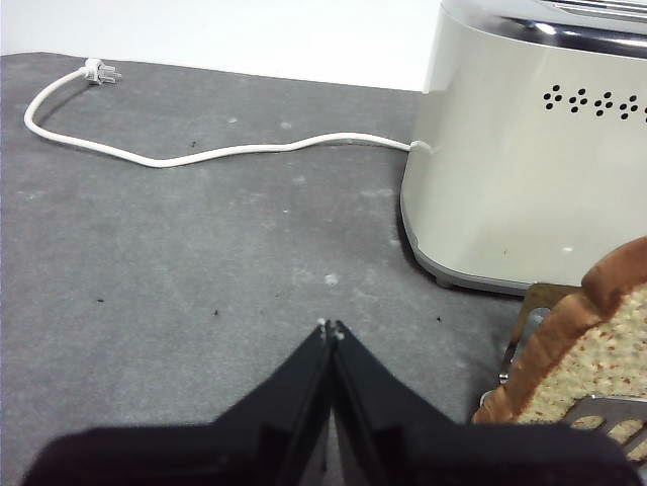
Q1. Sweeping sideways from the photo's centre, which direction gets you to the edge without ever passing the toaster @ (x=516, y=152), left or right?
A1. Left.

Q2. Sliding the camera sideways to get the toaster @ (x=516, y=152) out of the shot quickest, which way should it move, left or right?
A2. Left.

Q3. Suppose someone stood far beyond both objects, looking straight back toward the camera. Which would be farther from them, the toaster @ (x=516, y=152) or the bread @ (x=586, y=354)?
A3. The bread.

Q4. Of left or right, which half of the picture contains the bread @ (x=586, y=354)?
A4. Right.

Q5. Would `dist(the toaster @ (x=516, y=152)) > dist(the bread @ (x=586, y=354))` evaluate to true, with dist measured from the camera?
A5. Yes.

